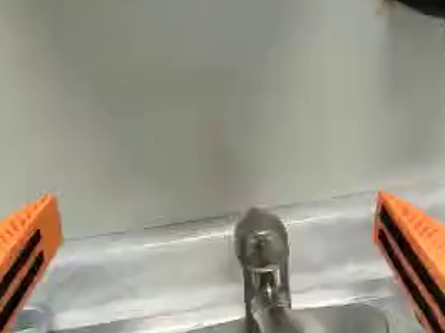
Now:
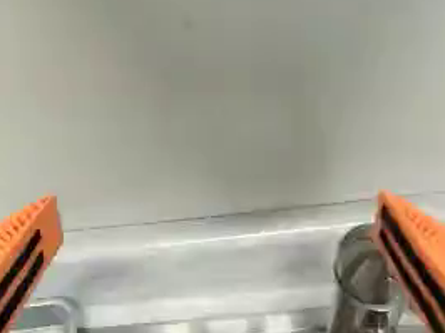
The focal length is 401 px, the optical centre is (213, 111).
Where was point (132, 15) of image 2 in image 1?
[85, 73]
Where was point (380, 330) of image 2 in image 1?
[269, 290]
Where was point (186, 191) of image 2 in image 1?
[135, 205]
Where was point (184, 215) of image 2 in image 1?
[135, 225]
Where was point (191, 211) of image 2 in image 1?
[140, 222]
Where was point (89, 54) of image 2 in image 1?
[55, 100]
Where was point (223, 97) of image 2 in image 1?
[155, 128]
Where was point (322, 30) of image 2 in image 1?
[217, 79]
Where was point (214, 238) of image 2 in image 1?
[159, 243]
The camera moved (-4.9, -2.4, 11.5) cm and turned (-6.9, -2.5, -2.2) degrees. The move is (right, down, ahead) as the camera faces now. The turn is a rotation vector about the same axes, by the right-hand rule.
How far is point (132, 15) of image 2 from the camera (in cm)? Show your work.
Match in image 1: (85, 73)
Lens distortion: small
Without the rotation = (85, 73) rotated by (6.9, 2.5, 2.2) degrees = (104, 20)
Disparity in x = 104 − 132 = -28 px
Pixels from centre = 104 − 213 = -109 px
Depth = (focal length × move right − pixels from centre × move ahead) / disparity = (401 × (-4.9) − (-109) × 11.5) / (-28) = (-1964.9 − (-1253.5)) / (-28) = -711.4 / (-28) = 25.4 cm
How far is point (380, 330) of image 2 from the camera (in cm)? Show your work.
Match in image 1: (269, 290)
Lens distortion: small
Without the rotation = (269, 290) rotated by (6.9, 2.5, 2.2) degrees = (278, 238)
Disparity in x = 278 − 380 = -102 px
Pixels from centre = 278 − 213 = 65 px
Depth = (focal length × move right − pixels from centre × move ahead) / disparity = (401 × (-4.9) − 65 × 11.5) / (-102) = (-1964.9 − 747.5) / (-102) = -2712.4 / (-102) = 26.6 cm
